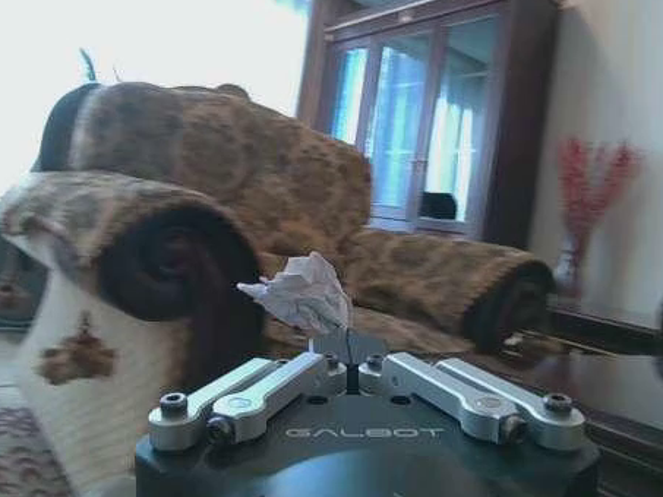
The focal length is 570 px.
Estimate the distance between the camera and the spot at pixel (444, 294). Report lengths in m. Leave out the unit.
1.35
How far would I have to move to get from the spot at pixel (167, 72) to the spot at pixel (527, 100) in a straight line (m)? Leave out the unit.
1.93
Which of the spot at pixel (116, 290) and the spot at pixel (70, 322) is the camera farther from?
spot at pixel (70, 322)
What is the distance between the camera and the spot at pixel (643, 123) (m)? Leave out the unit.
2.45
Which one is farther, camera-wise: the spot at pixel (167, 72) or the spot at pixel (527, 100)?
spot at pixel (167, 72)
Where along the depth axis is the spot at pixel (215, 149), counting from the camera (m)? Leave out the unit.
1.47
